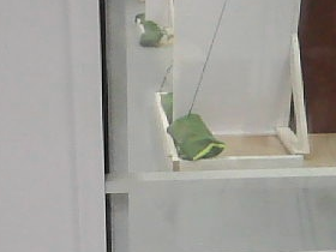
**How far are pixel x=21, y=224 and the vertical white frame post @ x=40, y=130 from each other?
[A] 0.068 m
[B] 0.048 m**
[A] 0.068 m

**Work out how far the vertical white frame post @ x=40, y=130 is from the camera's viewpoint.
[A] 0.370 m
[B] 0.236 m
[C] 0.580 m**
[A] 0.370 m

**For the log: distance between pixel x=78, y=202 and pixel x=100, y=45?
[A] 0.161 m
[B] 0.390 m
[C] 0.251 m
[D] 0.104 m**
[D] 0.104 m

